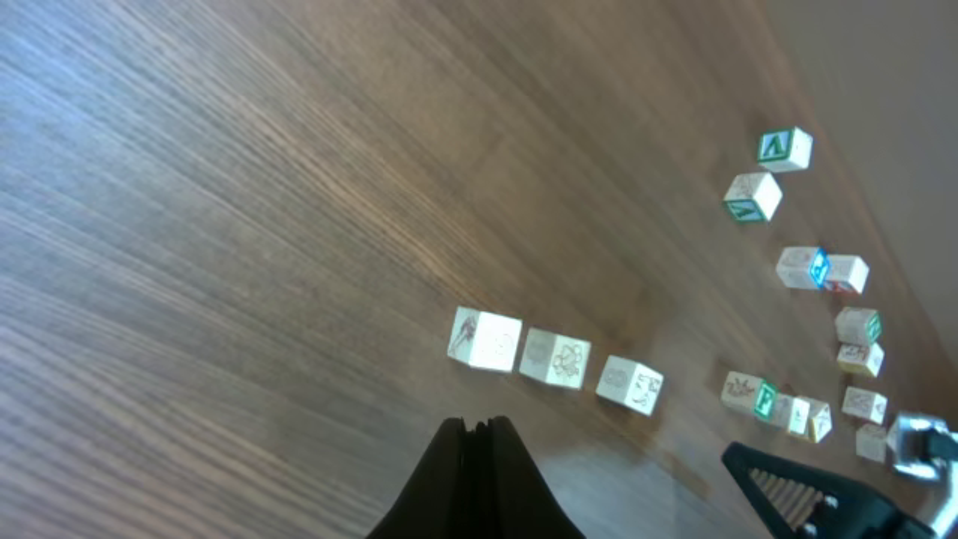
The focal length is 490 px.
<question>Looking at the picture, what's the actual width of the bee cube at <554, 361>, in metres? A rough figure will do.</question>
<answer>About 0.04 m, judging by the image.</answer>
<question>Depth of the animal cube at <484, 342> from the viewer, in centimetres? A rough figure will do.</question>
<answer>Depth: 27 cm.</answer>
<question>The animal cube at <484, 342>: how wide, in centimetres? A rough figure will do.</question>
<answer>Probably around 4 cm.</answer>
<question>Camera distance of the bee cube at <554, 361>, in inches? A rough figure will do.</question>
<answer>Estimated at 12 in.</answer>
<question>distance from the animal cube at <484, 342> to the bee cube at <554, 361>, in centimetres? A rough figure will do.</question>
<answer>The distance is about 5 cm.</answer>
